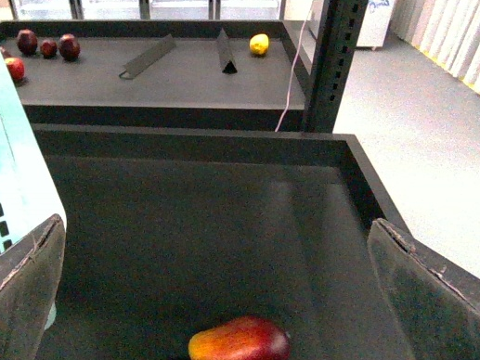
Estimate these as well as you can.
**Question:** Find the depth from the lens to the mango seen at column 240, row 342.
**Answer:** about 436 millimetres

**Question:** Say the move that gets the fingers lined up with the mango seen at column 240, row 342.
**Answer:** 56 millimetres right, then 350 millimetres down

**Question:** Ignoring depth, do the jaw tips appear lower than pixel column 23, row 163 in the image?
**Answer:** yes

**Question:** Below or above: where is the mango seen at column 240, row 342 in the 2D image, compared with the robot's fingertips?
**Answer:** below

